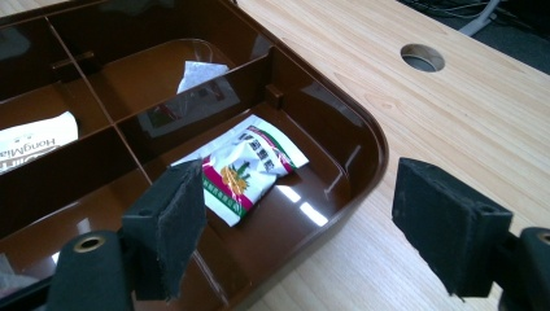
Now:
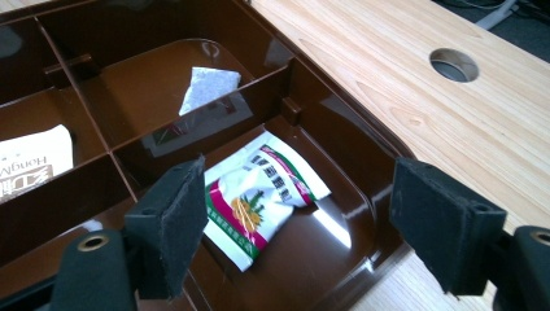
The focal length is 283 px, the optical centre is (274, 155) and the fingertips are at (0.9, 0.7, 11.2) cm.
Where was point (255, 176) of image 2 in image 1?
[242, 149]
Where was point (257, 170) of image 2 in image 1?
[243, 144]
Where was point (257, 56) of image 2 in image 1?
[244, 51]
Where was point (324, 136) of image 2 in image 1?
[304, 116]
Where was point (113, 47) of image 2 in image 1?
[114, 45]
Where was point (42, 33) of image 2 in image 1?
[51, 30]
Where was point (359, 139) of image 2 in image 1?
[337, 119]
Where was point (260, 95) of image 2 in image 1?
[245, 83]
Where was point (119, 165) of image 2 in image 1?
[123, 136]
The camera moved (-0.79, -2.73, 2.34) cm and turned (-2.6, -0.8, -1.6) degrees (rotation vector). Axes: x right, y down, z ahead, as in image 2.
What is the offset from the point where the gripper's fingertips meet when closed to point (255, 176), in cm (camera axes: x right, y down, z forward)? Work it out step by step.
In image 1: (242, 149)
Lens distortion: small
Without the rotation = (242, 149) rotated by (2.6, 0.8, 1.6) degrees = (246, 135)
Disparity in y = 135 - 176 = -41 px
Pixels from centre = 135 - 155 = -20 px
Depth = (focal length * move down - pixels from centre * move ahead) / disparity = (283 * (-2.73) - (-20) * 2.34) / (-41) = (-772.59 - (-46.8)) / (-41) = -725.79 / (-41) = 17.7 cm
Right of the camera = (x - centre x) * depth / focal length = (255 - 274) * 17.7 / 283 = -1.2 cm
Down from the camera = (y - centre y) * depth / focal length = (176 - 155) * 17.7 / 283 = 1.3 cm
From the fingertips = (right, down, depth) - fingertips = (-1.2, 1.3, 17.7) - (0.9, 0.7, 11.2) = (-2.1, 0.6, 6.5) cm
Would closing now pinch that exact spot? no
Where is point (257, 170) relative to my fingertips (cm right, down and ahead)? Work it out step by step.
In image 1: (243, 144)
Lens distortion: small
Without the rotation = (243, 144) rotated by (2.6, 0.8, 1.6) degrees = (247, 130)
Disparity in y = 130 - 170 = -40 px
Pixels from centre = 130 - 155 = -25 px
Depth = (focal length * move down - pixels from centre * move ahead) / disparity = (283 * (-2.73) - (-25) * 2.34) / (-40) = (-772.59 - (-58.5)) / (-40) = -714.09 / (-40) = 17.9 cm
Right of the camera = (x - centre x) * depth / focal length = (257 - 274) * 17.9 / 283 = -1.1 cm
Down from the camera = (y - centre y) * depth / focal length = (170 - 155) * 17.9 / 283 = 0.9 cm
From the fingertips = (right, down, depth) - fingertips = (-1.1, 0.9, 17.9) - (0.9, 0.7, 11.2) = (-2.0, 0.2, 6.7) cm
Would closing now pinch that exact spot? no
